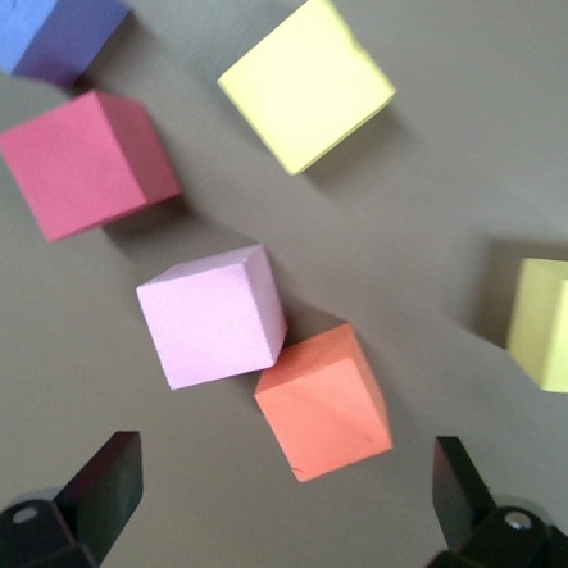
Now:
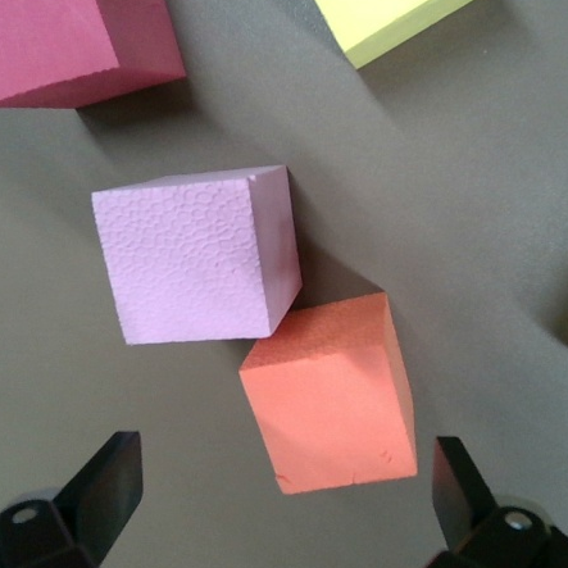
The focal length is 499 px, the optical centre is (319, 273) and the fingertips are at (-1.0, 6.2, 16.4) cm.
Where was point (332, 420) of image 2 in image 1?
[326, 418]
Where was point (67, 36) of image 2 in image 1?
[109, 189]
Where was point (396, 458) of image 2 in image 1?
[376, 438]
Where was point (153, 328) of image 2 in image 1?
[190, 375]
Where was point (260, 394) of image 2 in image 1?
[272, 409]
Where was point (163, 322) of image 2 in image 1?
[197, 369]
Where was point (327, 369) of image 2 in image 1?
[316, 383]
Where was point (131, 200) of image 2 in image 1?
[165, 288]
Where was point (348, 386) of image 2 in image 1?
[333, 392]
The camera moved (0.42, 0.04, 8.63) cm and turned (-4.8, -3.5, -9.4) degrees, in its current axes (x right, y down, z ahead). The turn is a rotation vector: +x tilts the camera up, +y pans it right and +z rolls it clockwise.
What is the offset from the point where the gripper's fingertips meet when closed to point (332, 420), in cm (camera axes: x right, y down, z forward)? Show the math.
Same point in image 1: (326, 418)
Lens distortion: small
Corrected for the turn = (326, 418) rotated by (4.8, 3.5, 9.4) degrees = (336, 376)
Disparity in y = 376 - 420 = -44 px
Pixels from centre = 376 - 273 = 103 px
Depth = (focal length · move down - pixels from centre · move ahead) / disparity = (499 · 0.04 - 103 · 8.63) / (-44) = (19.96 - 888.89) / (-44) = -868.93 / (-44) = 19.7 cm
Right of the camera = (x - centre x) · depth / focal length = (332 - 319) · 19.7 / 499 = 0.5 cm
Down from the camera = (y - centre y) · depth / focal length = (420 - 273) · 19.7 / 499 = 5.8 cm
From the fingertips = (right, down, depth) - fingertips = (0.5, 5.8, 19.7) - (-1.0, 6.2, 16.4) = (1.5, -0.4, 3.3) cm
Between the fingers? no
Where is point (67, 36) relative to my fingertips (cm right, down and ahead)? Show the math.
Same point in image 1: (109, 189)
Lens distortion: small
Corrected for the turn = (109, 189) rotated by (4.8, 3.5, 9.4) degrees = (160, 117)
Disparity in x = 160 - 67 = 93 px
Pixels from centre = 160 - 319 = -159 px
Depth = (focal length · move right - pixels from centre · move ahead) / disparity = (499 · 0.42 - (-159) · 8.63) / 93 = (209.58 - (-1372.17)) / 93 = 1581.75 / 93 = 17.0 cm
Right of the camera ≈ -8.7 cm
Down from the camera ≈ -8.2 cm
From the fingertips = (right, down, depth) - fingertips = (-8.7, -8.2, 17.0) - (-1.0, 6.2, 16.4) = (-7.7, -14.4, 0.6) cm
Between the fingers? no
